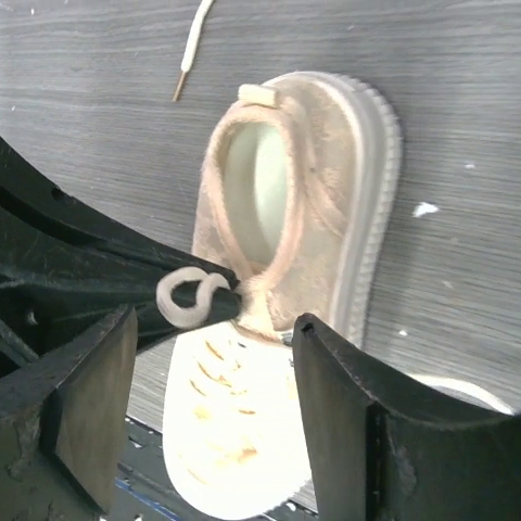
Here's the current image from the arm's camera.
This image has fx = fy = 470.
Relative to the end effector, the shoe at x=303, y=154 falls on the right.
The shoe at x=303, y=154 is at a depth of 17.4 cm.
